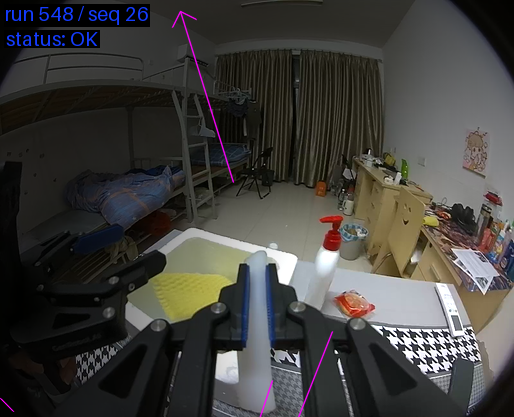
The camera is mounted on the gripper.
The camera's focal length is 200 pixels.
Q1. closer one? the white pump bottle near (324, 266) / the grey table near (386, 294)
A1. white pump bottle

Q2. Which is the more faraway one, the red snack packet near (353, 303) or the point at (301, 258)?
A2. point at (301, 258)

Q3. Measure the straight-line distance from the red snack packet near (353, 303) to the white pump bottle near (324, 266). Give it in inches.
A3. 5.5

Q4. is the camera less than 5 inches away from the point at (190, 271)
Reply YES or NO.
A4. NO

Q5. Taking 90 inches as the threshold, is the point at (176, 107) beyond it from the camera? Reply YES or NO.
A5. NO

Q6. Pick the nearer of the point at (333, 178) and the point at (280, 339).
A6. point at (280, 339)

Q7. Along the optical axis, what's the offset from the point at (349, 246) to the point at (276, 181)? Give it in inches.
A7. 90.4

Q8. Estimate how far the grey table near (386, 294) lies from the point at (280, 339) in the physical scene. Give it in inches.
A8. 17.4

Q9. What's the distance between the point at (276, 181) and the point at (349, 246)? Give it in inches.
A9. 100.0

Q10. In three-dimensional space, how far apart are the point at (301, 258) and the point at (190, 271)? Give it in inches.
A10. 61.0

